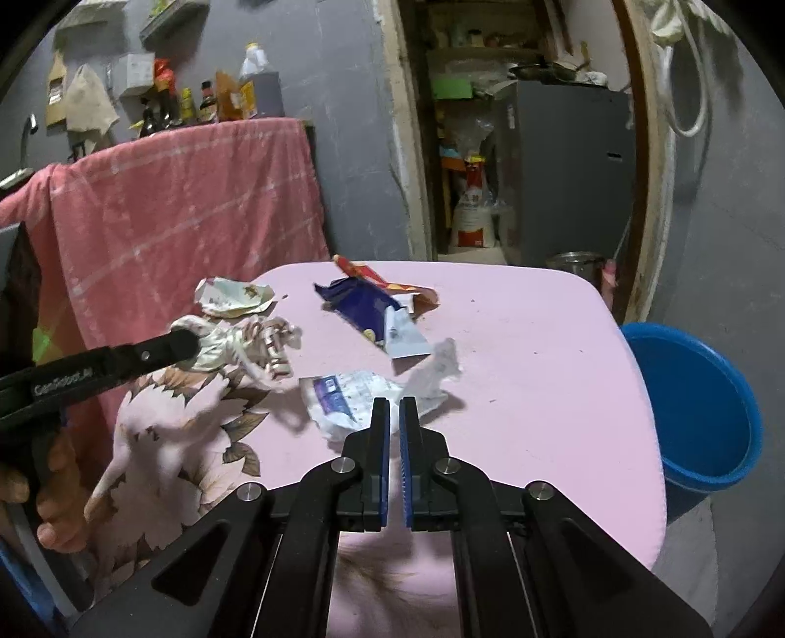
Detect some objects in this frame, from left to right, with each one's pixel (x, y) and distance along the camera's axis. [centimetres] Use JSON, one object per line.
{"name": "dark glass bottle", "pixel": [208, 113], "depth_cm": 56.6}
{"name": "white plastic wrapper", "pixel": [218, 297], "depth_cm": 32.6}
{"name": "white plastic wrapper", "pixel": [255, 344], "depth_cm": 15.6}
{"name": "white plastic wrapper", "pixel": [340, 405], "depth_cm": 15.4}
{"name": "dark blue wrapper", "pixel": [362, 304], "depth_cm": 26.2}
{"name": "red and white sack", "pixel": [472, 226], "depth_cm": 155.9}
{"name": "dark gray refrigerator", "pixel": [565, 154], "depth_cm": 82.0}
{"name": "metal pot", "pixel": [588, 265], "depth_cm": 82.4}

